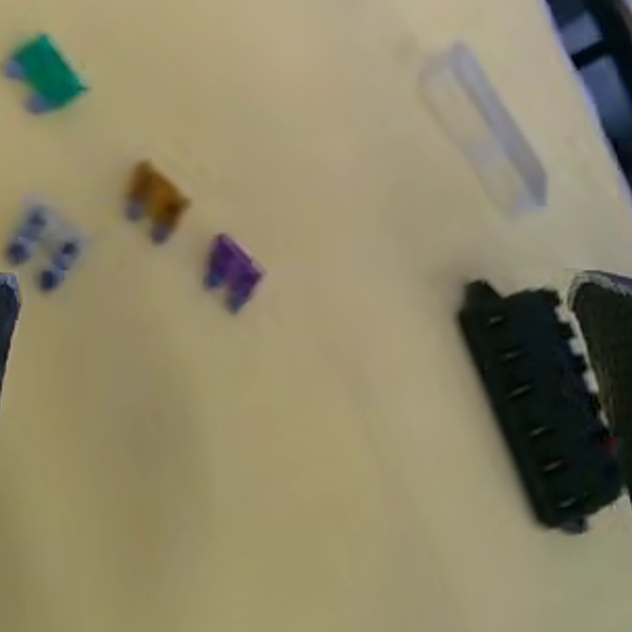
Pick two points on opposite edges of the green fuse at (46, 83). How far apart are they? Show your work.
Actual span ≈ 1.8 cm
Edge pixels: (20, 48), (63, 104)
Span in the image = √((63 - 20)² + (104 - 48)²) = 71 px
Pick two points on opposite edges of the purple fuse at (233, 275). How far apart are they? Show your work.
Actual span ≈ 1.7 cm
Edge pixels: (211, 254), (252, 292)
Span in the image = √((252 - 211)² + (292 - 254)²) = 56 px
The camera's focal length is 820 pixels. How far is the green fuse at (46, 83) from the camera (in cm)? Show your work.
Distance = focal length × actual span / span in the image = 820 × 1.8 / 71 = 20.8 cm
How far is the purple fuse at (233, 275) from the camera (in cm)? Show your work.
Distance = focal length × actual span / span in the image = 820 × 1.7 / 56 = 24.9 cm
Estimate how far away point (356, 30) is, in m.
0.379
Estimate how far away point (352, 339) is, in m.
0.275
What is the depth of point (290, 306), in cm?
25.6
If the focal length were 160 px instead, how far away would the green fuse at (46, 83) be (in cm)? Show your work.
Distance = focal length × actual span / span in the image = 160 × 1.8 / 71 = 4.1 cm
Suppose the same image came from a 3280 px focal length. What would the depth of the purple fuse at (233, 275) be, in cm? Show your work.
Distance = focal length × actual span / span in the image = 3280 × 1.7 / 56 = 99.6 cm
